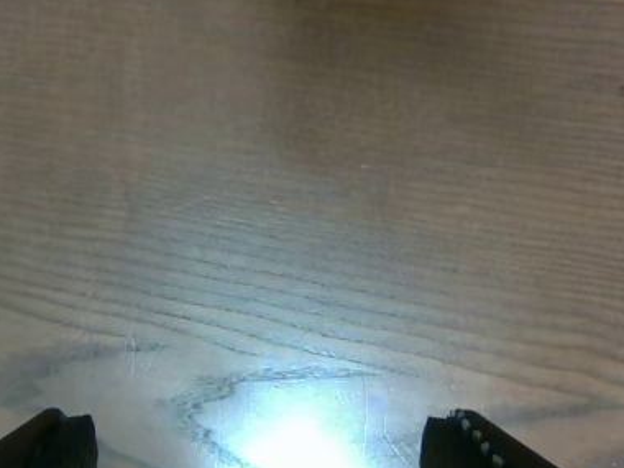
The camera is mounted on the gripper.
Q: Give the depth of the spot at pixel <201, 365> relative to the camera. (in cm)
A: 26.0
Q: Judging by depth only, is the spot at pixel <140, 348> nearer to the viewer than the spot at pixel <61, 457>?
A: no
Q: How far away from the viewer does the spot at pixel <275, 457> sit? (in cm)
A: 26.6
